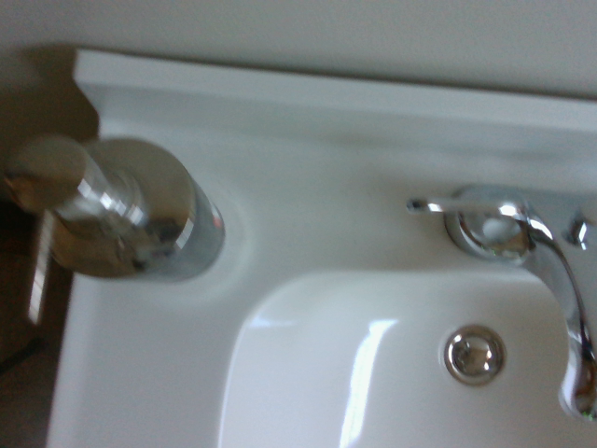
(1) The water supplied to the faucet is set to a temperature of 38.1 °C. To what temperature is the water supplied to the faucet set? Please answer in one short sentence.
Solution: The water supplied to the faucet is set to 38.1 °C.
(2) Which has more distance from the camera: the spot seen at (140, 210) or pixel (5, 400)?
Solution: pixel (5, 400)
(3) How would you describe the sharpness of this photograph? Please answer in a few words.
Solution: Blurry and soft overall.
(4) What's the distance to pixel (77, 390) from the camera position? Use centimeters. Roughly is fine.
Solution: 35
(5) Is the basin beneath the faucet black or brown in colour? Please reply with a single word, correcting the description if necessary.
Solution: White
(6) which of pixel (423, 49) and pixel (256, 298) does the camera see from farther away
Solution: pixel (256, 298)
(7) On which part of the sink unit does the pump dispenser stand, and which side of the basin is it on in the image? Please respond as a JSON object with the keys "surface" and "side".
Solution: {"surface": "countertop", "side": "left"}
